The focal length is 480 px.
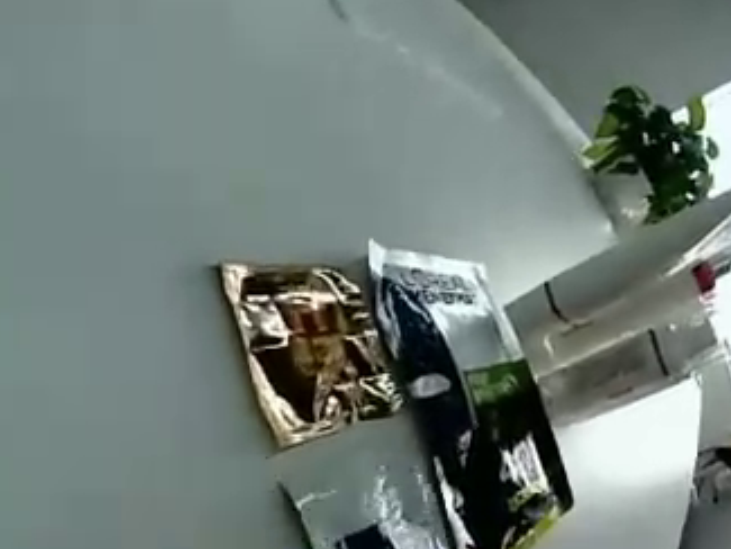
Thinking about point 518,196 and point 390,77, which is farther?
point 518,196

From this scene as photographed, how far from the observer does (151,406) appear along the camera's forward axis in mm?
114

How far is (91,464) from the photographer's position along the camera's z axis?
0.094 metres

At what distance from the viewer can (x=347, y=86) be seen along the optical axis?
292 millimetres

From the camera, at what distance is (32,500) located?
79 millimetres

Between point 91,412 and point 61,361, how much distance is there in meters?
0.015

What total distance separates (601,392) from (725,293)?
7.856 ft

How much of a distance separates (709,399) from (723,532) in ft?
2.331

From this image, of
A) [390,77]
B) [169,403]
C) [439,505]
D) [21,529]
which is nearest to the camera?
[21,529]

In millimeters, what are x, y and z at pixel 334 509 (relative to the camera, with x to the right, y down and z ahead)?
(-10, 73, 136)

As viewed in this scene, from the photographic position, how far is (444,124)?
0.390 m

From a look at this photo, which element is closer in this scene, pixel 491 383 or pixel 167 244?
pixel 167 244

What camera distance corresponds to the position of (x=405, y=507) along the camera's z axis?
0.511ft

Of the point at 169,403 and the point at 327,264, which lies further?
the point at 327,264

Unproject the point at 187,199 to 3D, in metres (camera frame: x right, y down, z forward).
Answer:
(-0.062, -0.028, 0.158)

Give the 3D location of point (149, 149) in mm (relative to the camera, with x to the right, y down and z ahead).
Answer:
(-78, -47, 156)

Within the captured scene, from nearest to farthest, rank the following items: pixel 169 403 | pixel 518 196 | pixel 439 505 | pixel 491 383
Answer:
1. pixel 169 403
2. pixel 439 505
3. pixel 491 383
4. pixel 518 196

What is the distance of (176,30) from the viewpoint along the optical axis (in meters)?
0.201

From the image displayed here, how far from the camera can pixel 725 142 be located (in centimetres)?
193.5

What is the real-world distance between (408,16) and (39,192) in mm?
529

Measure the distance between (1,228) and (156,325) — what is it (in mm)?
56

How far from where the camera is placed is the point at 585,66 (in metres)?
2.373

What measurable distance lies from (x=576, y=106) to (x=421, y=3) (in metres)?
2.156
